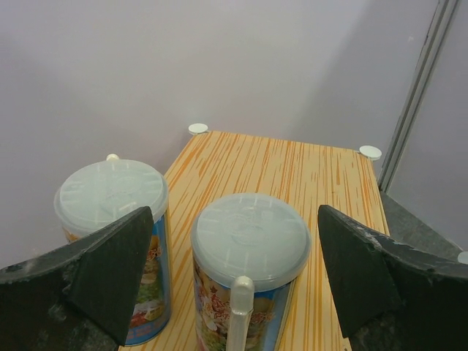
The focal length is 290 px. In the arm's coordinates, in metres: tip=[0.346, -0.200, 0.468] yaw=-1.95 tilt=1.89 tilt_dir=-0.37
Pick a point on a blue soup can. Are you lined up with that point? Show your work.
Blue soup can: at (252, 241)
Going straight down, the gripper lands at: (234, 229)
Gap right in the picture ≈ 0.010 m
Gap up in the picture ≈ -0.008 m
Picture right, in the arm's axes = (cos(yaw), sin(yaw)) = (cos(-1.95), sin(-1.95)) = (-0.370, -0.929)
Picture up, in the arm's axes = (-sin(yaw), cos(yaw)) = (0.929, -0.370)
Move = gap right * picture right + gap up * picture up = 0.010 * (-0.370, -0.929) + (-0.008) * (0.929, -0.370) = (-0.011, -0.006) m
New position = tip + move = (0.346, -0.200) + (-0.011, -0.006) = (0.335, -0.206) m
Distance to move = sqrt((-0.011)^2 + (-0.006)^2) = 0.013 m
Lined up (within 0.02 m)? 0.013 < 0.02, so yes
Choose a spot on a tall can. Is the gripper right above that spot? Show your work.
Tall can: at (103, 191)
Going straight down, the gripper lands at: (234, 229)
Gap right in the picture ≈ -0.079 m
Gap up in the picture ≈ 0.025 m
Picture right, in the arm's axes = (cos(yaw), sin(yaw)) = (cos(-1.95), sin(-1.95)) = (-0.370, -0.929)
Picture up, in the arm's axes = (-sin(yaw), cos(yaw)) = (0.929, -0.370)
Move = gap right * picture right + gap up * picture up = -0.079 * (-0.370, -0.929) + 0.025 * (0.929, -0.370) = (0.052, 0.064) m
New position = tip + move = (0.346, -0.200) + (0.052, 0.064) = (0.398, -0.136) m
Distance to move = sqrt(0.052^2 + 0.064^2) = 0.082 m
Lined up (within 0.02 m)? 0.082 >= 0.02, so no
